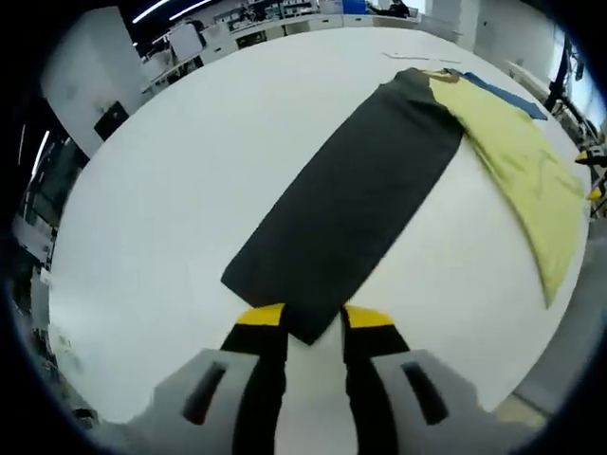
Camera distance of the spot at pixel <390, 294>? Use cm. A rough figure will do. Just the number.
14
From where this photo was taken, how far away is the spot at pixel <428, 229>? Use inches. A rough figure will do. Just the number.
6
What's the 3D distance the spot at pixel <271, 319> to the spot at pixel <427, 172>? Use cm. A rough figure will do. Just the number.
19
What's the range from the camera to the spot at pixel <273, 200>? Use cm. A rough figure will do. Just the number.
21
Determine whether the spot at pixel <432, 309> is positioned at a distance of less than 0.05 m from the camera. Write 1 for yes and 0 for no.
0
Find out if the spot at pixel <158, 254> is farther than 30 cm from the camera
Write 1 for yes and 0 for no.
0
